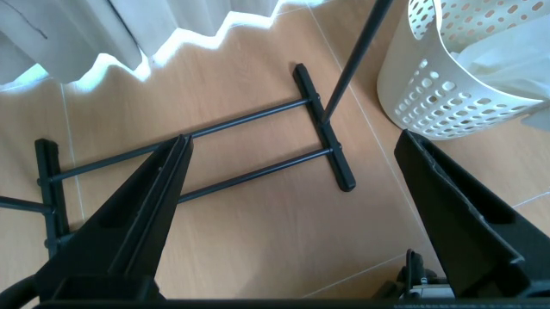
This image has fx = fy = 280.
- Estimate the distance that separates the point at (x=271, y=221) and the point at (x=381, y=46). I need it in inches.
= 25.4
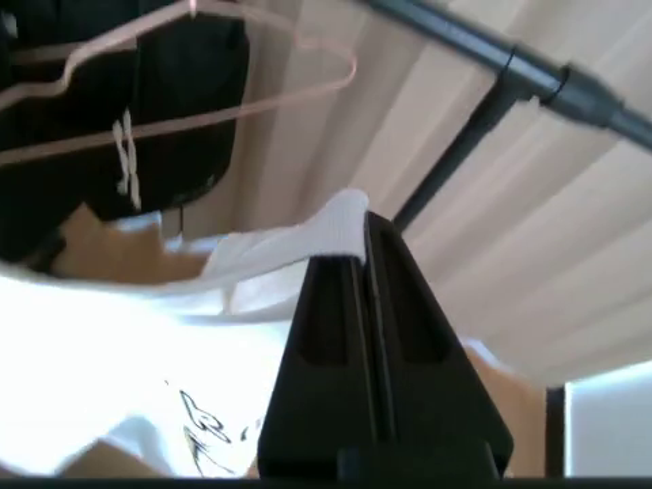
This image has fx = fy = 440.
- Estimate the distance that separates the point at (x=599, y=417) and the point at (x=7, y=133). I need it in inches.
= 59.9
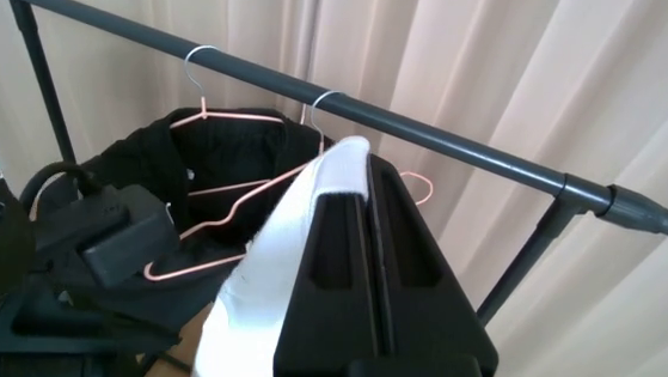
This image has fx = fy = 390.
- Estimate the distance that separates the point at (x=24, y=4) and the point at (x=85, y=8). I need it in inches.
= 4.9
